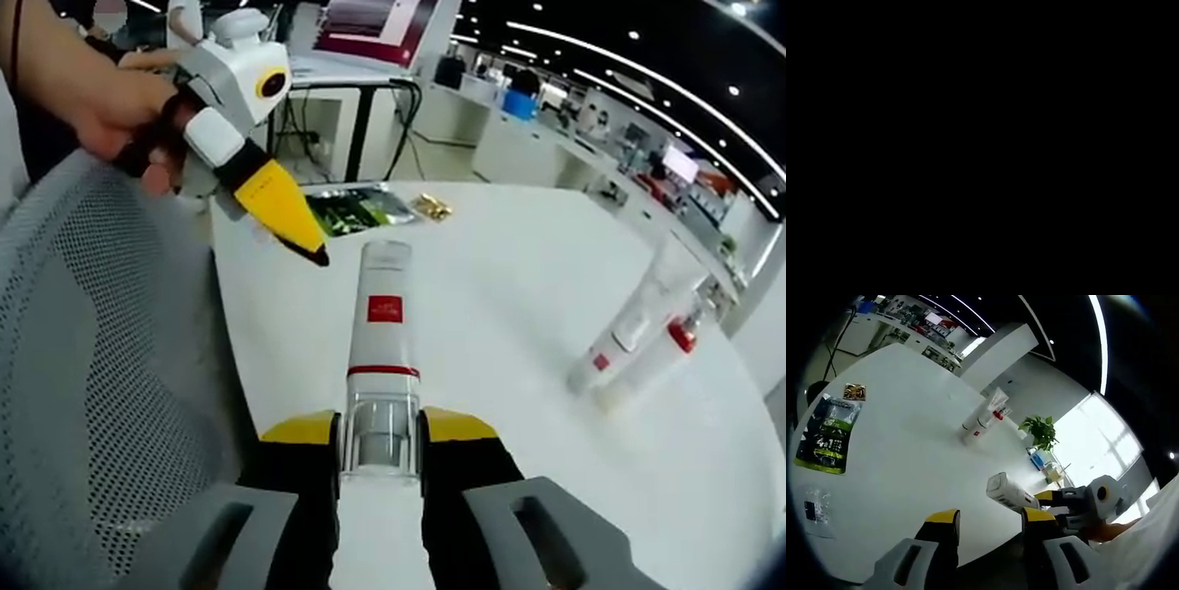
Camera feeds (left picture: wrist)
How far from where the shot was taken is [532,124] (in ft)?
8.14

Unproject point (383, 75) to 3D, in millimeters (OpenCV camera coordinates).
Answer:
(-11, -371, 430)

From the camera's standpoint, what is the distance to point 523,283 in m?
0.41

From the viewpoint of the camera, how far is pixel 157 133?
0.412ft

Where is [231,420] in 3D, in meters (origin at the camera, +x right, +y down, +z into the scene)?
(-0.116, 0.094, 0.192)

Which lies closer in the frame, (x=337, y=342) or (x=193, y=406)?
(x=193, y=406)

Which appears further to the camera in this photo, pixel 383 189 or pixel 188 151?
pixel 383 189

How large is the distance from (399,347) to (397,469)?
0.05 m

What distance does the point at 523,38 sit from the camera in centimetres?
378.6

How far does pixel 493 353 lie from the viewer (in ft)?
1.00

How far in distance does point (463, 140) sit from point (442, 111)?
1.531 feet

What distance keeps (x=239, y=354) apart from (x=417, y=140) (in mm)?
3636

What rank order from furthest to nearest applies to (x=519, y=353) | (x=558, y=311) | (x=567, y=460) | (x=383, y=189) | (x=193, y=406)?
(x=383, y=189) > (x=558, y=311) > (x=519, y=353) > (x=567, y=460) > (x=193, y=406)

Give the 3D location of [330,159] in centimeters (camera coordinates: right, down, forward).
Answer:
(-40.9, -88.3, 187.1)

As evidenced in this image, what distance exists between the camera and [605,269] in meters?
0.54

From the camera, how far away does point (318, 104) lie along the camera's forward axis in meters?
1.76

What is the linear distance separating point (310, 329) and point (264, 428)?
0.332 ft

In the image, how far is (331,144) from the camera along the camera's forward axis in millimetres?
1822

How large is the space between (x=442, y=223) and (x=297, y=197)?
0.35 meters

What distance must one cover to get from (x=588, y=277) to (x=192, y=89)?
0.61m

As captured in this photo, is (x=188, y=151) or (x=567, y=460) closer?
(x=188, y=151)

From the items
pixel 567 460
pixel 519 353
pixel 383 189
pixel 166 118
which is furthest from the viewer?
pixel 383 189

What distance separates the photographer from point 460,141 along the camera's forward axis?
11.246ft
